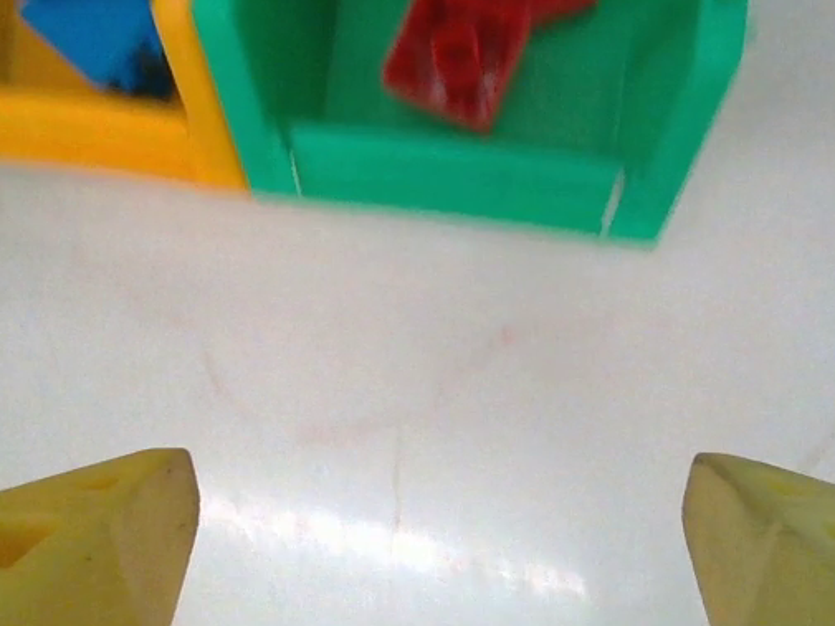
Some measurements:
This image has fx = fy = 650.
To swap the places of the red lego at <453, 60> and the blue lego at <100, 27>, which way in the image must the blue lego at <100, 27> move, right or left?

right

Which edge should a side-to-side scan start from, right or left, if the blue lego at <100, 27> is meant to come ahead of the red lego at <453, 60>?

left

